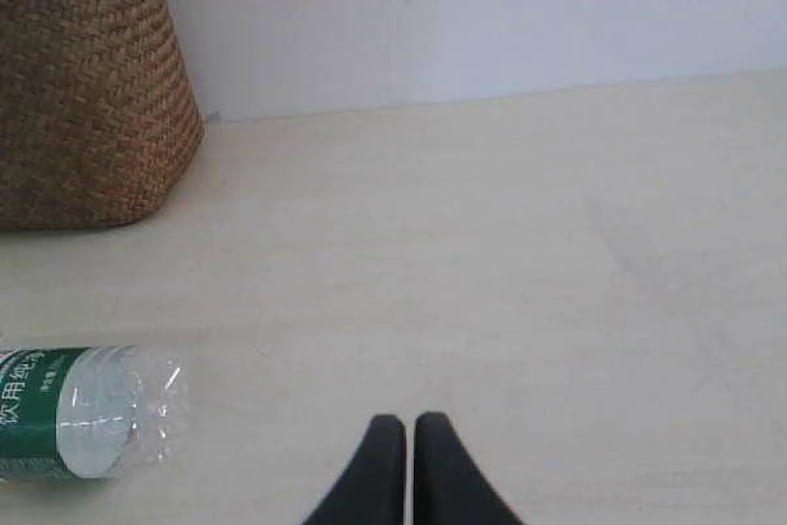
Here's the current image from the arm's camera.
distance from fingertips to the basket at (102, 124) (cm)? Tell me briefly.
My estimate: 40.5 centimeters.
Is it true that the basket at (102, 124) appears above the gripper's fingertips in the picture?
Yes.
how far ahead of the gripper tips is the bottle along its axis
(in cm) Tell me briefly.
14.0 centimeters forward.
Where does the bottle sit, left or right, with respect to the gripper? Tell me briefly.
The bottle? left.
